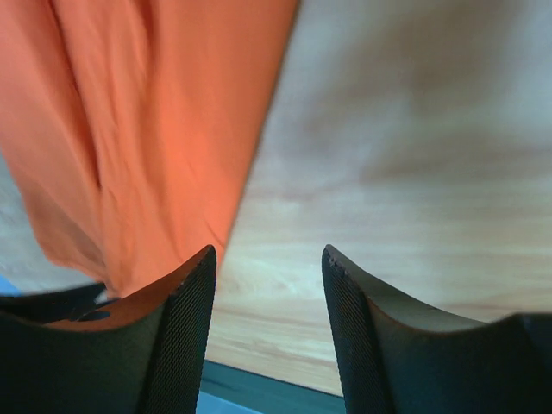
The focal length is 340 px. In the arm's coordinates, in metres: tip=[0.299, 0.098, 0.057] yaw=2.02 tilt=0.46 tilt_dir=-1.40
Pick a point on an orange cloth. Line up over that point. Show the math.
Orange cloth: pixel (134, 101)
Where the gripper would land: (304, 194)
Offset right in the picture ≈ -0.097 m
Offset up in the picture ≈ 0.037 m
Picture right, in the arm's axes = (cos(yaw), sin(yaw)) = (cos(2.02), sin(2.02)) = (-0.434, 0.901)
Picture up, in the arm's axes = (-sin(yaw), cos(yaw)) = (-0.901, -0.434)
Move = offset right * picture right + offset up * picture up = -0.097 * (-0.434, 0.901) + 0.037 * (-0.901, -0.434) = (0.009, -0.103) m
New position = tip + move = (0.299, 0.098) + (0.009, -0.103) = (0.308, -0.005) m
Distance to move = sqrt(0.009^2 + (-0.103)^2) = 0.103 m
Lined up to begin with (within 0.02 m)? 0.103 >= 0.02, so no
